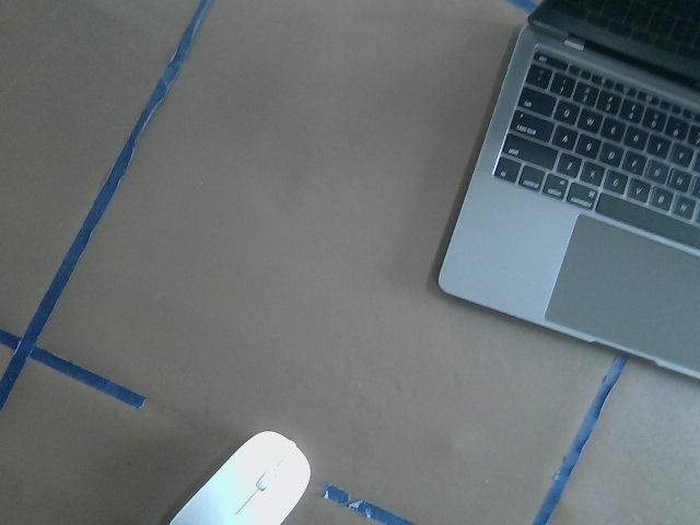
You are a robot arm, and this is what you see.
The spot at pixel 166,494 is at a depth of 36.6 centimeters.
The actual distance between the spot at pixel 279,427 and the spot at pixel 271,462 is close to 2.5 centimeters.
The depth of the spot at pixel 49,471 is 36.1 centimeters.
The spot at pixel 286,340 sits 37.2 centimeters from the camera.
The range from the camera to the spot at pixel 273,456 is 35.9 centimeters.
